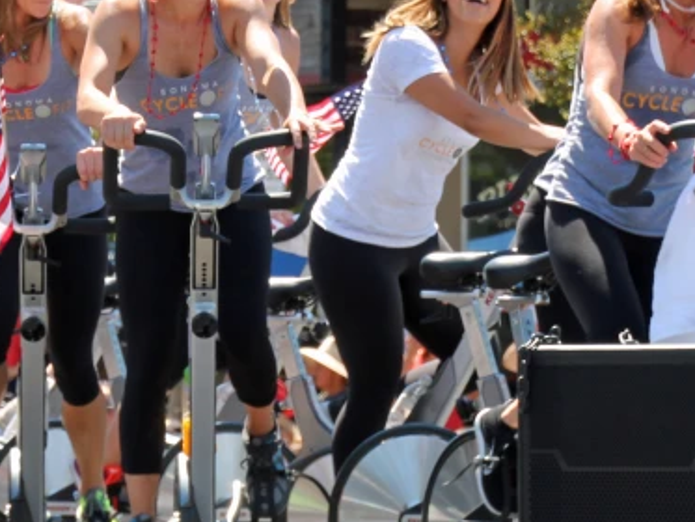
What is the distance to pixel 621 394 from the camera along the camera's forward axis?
11.3m

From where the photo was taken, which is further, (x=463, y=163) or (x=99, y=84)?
(x=463, y=163)

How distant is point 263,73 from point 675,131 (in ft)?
7.02

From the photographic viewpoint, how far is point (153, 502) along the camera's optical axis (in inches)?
618

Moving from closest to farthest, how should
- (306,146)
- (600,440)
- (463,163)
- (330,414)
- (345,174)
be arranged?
(600,440) < (306,146) < (345,174) < (330,414) < (463,163)

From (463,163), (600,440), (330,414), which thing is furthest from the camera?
(463,163)

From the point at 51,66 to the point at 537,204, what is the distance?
6.13 ft

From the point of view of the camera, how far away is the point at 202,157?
1418 cm

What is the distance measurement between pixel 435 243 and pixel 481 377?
1.11 m

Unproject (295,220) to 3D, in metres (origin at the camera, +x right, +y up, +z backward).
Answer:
(-0.19, 0.15, -19.11)

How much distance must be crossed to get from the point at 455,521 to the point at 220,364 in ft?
7.16

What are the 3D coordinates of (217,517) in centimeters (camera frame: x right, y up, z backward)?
(-41, -80, -1616)

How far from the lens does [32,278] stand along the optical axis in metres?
15.7

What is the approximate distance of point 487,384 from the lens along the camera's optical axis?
16325 mm

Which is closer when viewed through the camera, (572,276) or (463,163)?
(572,276)

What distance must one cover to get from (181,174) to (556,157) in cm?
125

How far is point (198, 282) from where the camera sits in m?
14.3

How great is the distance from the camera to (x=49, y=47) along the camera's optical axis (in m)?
16.8

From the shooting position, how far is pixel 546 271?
1511 cm

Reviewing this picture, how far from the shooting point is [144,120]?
14.3 metres

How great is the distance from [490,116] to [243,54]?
108 centimetres

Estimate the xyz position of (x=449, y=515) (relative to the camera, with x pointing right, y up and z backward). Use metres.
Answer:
(0.32, -0.80, -16.26)

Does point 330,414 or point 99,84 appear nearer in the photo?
point 99,84
